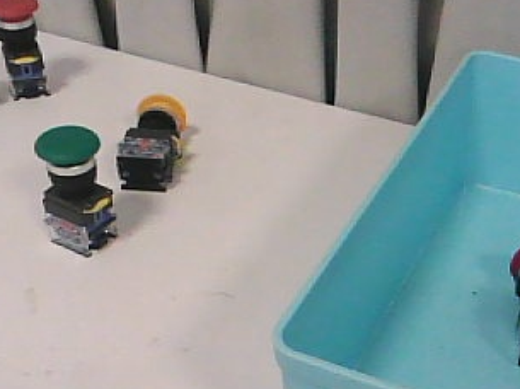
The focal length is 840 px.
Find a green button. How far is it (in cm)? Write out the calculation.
Pixel: (67, 145)
Edges: (34, 145), (99, 145)
Span in the image = 99 - 34 = 65 px
Physical span ≈ 3.8 cm
Depth = focal length * physical span / span in the image = 840 * 3.8 / 65 = 49.1 cm
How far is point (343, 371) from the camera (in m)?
0.34
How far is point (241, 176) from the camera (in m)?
0.62
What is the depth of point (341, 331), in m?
0.43
